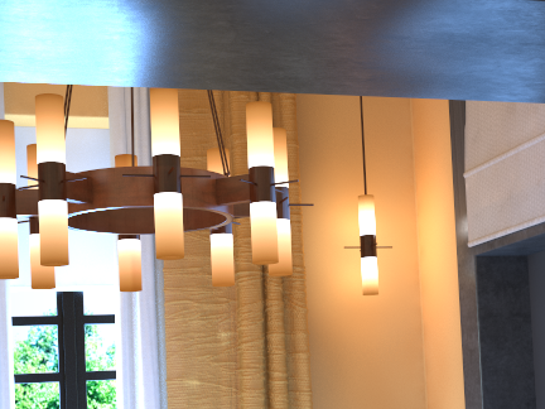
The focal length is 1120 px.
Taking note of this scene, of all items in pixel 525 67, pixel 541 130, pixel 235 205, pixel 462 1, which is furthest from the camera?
pixel 541 130

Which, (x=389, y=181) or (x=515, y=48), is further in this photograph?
(x=389, y=181)

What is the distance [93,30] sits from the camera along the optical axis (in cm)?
189

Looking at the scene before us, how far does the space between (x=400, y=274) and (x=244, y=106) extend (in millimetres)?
1268

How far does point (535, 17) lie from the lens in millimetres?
1886

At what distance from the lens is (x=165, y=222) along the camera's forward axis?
3.47 m

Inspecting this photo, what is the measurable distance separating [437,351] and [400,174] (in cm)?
103

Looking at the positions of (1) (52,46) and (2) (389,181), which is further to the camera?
(2) (389,181)

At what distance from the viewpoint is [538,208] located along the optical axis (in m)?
4.81

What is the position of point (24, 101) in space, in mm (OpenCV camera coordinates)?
(-1252, -511, 5869)

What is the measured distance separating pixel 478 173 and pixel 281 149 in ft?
5.26

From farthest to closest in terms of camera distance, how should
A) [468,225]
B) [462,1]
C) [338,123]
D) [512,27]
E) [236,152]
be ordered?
1. [338,123]
2. [236,152]
3. [468,225]
4. [512,27]
5. [462,1]

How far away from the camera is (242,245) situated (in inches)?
228

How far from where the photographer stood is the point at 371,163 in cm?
629

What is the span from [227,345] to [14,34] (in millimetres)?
3986

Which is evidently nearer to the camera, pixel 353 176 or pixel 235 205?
pixel 235 205

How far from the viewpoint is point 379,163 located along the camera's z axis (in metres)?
6.30

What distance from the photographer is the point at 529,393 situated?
541cm

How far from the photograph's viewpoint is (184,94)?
593 centimetres

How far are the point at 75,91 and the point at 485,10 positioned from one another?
4325mm

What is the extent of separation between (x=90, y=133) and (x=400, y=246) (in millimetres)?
1795

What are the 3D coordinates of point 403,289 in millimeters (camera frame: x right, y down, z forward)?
(728, 472, 6202)

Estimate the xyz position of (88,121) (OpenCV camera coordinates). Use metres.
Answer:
(-0.96, -0.42, 6.02)
